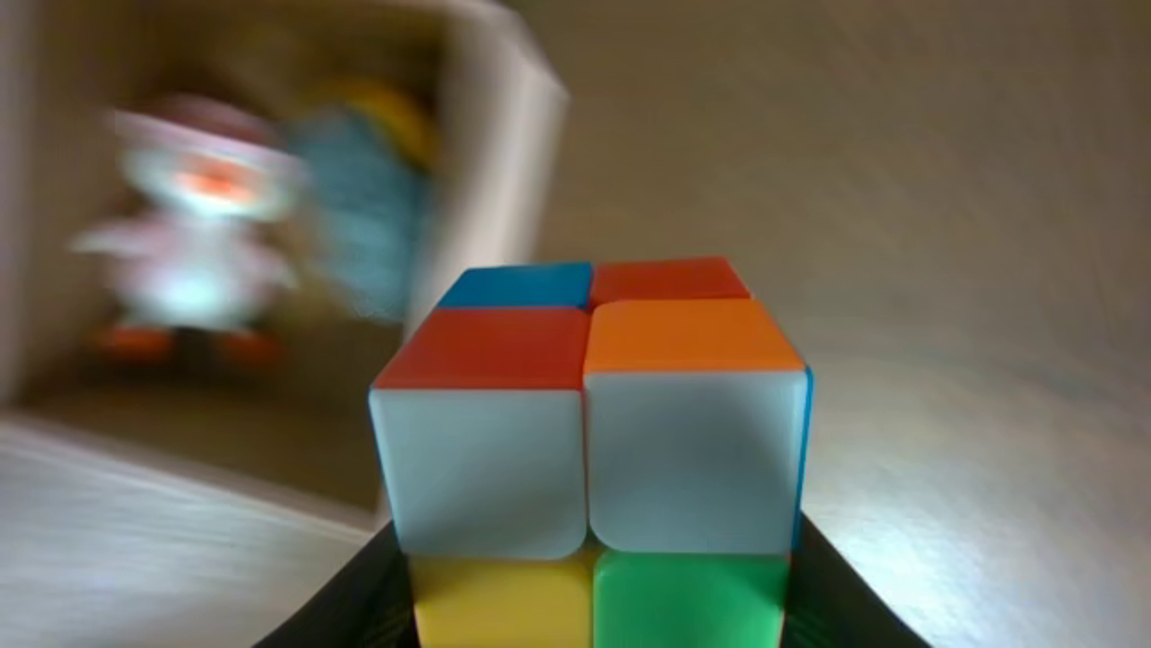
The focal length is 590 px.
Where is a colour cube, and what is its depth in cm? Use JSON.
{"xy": [588, 396], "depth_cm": 6.6}
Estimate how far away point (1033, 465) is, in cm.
27.3
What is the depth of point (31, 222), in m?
0.223
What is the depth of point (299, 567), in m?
0.336
